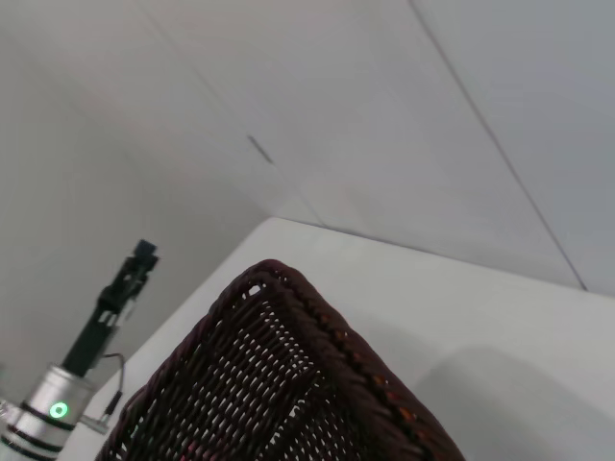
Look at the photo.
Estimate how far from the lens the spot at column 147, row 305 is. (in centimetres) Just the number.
124.6

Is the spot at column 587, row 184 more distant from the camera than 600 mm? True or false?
False.

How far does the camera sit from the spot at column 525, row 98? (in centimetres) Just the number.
32.0

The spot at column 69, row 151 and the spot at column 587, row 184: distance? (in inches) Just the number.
39.4

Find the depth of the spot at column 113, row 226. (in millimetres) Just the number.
1180

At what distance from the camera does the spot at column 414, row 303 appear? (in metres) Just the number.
0.574

